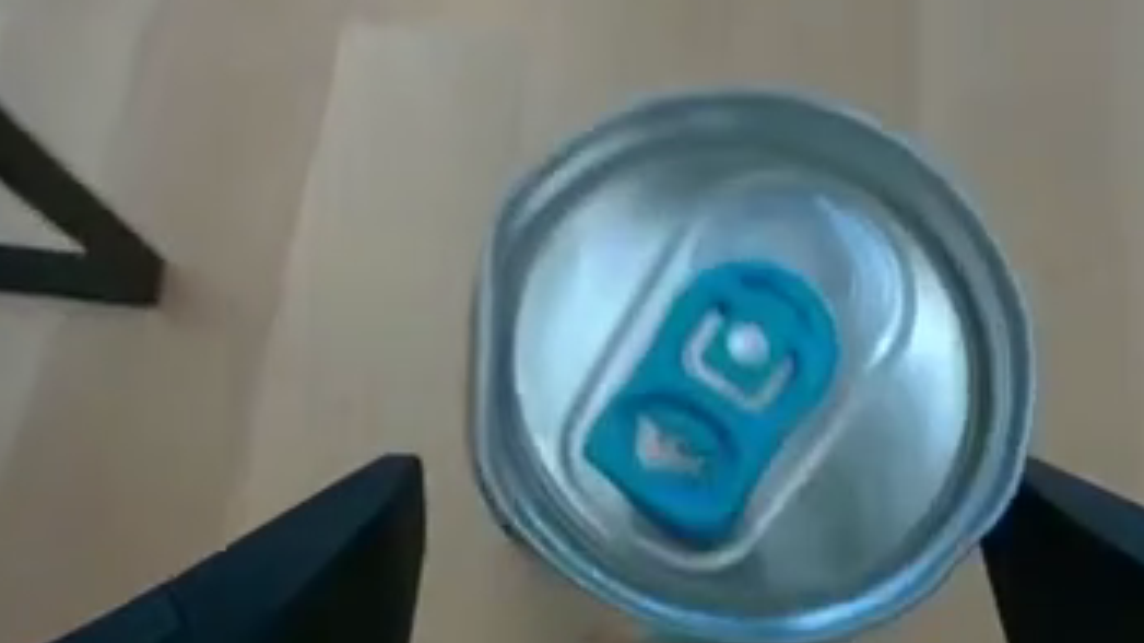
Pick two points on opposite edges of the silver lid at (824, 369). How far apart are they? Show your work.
Real span: about 4.9 cm
Opposite edges: (473, 369), (1030, 369)
Apparent span = 1030 - 473 = 557 px
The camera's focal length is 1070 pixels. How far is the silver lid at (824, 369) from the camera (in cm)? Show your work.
Depth = focal length * real span / apparent span = 1070 * 4.9 / 557 = 9.4 cm
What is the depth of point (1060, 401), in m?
0.231
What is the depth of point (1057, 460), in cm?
22.7
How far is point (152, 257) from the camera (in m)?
0.231
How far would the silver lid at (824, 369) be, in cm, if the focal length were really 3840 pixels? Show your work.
Depth = focal length * real span / apparent span = 3840 * 4.9 / 557 = 33.8 cm
